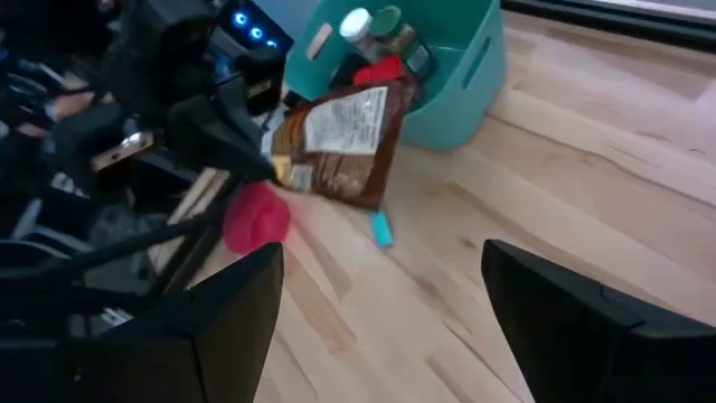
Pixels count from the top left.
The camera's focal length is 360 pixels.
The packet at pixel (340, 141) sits 0.225 meters from the camera.
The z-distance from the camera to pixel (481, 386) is 0.350 meters.
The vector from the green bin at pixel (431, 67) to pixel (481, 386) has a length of 0.393 meters.
